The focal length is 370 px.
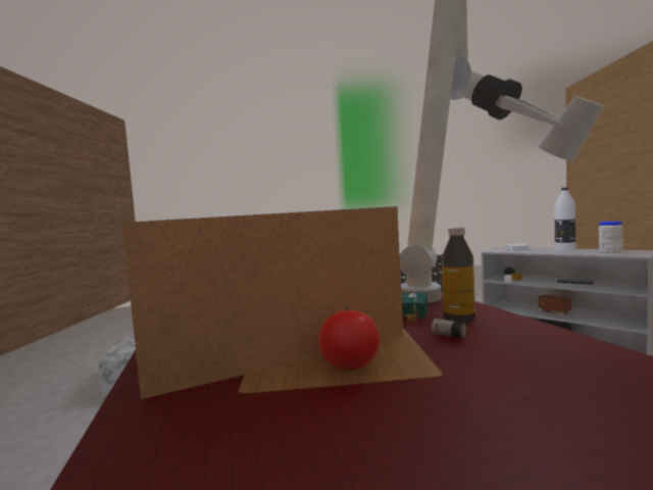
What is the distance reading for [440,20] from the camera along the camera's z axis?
771 millimetres

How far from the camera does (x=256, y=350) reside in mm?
520

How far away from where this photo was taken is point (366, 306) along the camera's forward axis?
0.594m

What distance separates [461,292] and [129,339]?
2479 millimetres

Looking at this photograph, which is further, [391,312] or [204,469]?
[391,312]

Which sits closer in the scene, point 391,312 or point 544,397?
point 544,397

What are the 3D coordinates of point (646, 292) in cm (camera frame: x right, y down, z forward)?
(132.7, 19.7, 153.5)

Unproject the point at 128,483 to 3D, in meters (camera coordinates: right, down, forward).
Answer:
(-0.168, 0.201, 0.313)

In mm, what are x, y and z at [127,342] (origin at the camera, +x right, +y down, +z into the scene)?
(-1316, 643, 2441)

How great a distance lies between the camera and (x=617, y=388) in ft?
1.368

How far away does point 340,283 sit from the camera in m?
0.571

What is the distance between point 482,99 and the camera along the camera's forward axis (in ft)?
2.620

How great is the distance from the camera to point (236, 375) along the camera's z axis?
1.671 feet

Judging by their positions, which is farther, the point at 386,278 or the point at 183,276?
the point at 386,278

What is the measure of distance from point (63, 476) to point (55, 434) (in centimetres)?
206.0

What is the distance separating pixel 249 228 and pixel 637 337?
79.89 inches

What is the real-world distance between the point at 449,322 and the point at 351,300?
17.1 centimetres

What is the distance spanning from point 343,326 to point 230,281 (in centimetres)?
16.3

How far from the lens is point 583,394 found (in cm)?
40.9

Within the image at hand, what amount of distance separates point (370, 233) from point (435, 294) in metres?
0.326

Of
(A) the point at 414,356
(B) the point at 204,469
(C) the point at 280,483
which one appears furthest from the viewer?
(A) the point at 414,356

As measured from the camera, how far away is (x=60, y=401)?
87.53 inches

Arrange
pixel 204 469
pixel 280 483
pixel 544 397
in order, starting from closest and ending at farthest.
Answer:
pixel 280 483 < pixel 204 469 < pixel 544 397
